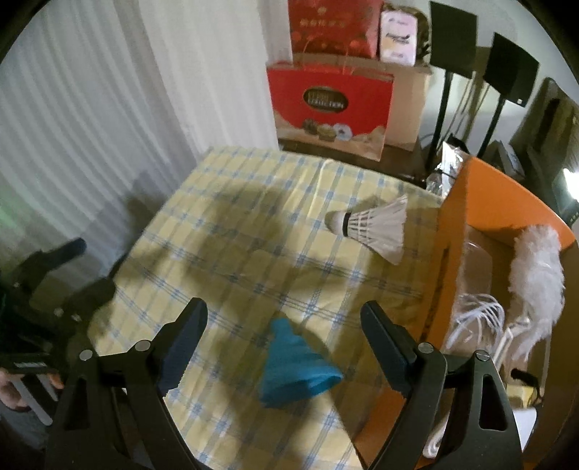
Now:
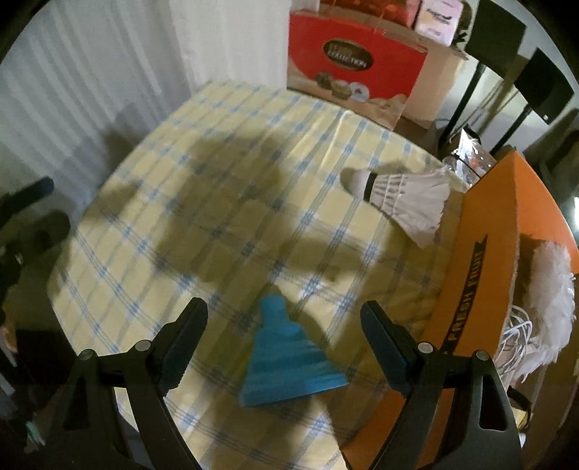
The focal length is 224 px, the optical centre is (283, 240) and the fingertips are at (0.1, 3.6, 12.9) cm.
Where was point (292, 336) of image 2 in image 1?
[295, 344]
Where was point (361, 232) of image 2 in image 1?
[346, 262]
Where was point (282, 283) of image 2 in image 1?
[287, 310]
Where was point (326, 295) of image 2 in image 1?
[322, 314]
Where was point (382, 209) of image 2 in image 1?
[359, 240]
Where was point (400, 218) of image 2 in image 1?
[374, 245]
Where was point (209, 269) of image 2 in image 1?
[231, 306]
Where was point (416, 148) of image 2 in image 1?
[389, 180]
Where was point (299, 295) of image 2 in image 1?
[301, 317]
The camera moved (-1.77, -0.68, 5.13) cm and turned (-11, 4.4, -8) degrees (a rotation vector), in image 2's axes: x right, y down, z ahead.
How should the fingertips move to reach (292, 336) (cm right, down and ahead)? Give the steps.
Same point in image 1: (295, 344)
Lens distortion: too large to triangulate
Depth by eye ≈ 11.7 cm
Right of the camera ≈ 0.5 cm
Down from the camera ≈ 5.4 cm
From the fingertips = (right, down, depth) − fingertips = (0.5, 5.4, 11.7) − (0.1, 3.6, 12.9) = (0.4, 1.8, -1.2) cm
If I closed now, would that point be between the fingertips? maybe
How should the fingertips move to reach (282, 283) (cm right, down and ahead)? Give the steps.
Same point in image 1: (287, 310)
Lens distortion: too large to triangulate
Depth by eye ≈ 15.8 cm
Right of the camera = (x − centre x) × depth ÷ focal length = (282 − 283) × 15.8 ÷ 224 = -0.1 cm
Down from the camera = (y − centre y) × depth ÷ focal length = (283 − 240) × 15.8 ÷ 224 = 3.0 cm
From the fingertips = (right, down, depth) − fingertips = (-0.1, 3.0, 15.8) − (0.1, 3.6, 12.9) = (-0.2, -0.6, 2.9) cm
If I closed now, would that point be between the fingertips? no
